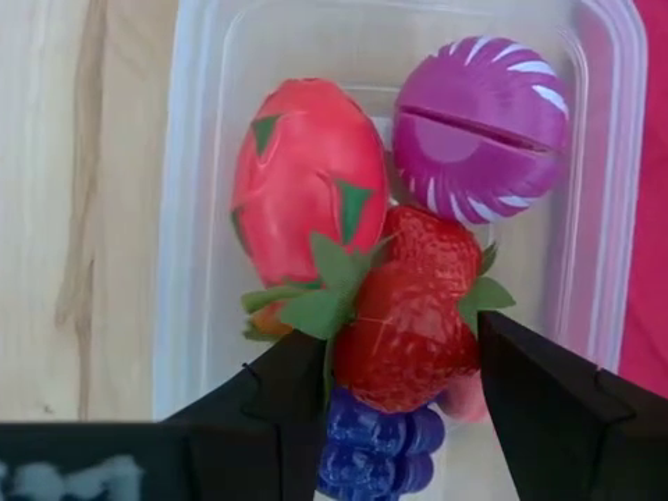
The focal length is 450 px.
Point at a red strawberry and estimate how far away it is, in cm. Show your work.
Position in the image: (407, 343)
Edge pixels: (362, 284), (434, 397)
Span in the image = sqrt((434 - 362)^2 + (397 - 284)^2) = 134 px
Actual span: about 3.0 cm
Distance from the camera = focal length * actual span / span in the image = 450 * 3.0 / 134 = 10.1 cm
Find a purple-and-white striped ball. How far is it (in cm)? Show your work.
Position in the image: (480, 123)
Edge pixels: (473, 223), (488, 38)
Span in the image = sqrt((488 - 473)^2 + (223 - 38)^2) = 186 px
Actual span: about 5.3 cm
Distance from the camera = focal length * actual span / span in the image = 450 * 5.3 / 186 = 12.8 cm
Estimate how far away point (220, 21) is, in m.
0.16
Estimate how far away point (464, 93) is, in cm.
12.4
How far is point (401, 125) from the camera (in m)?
0.14
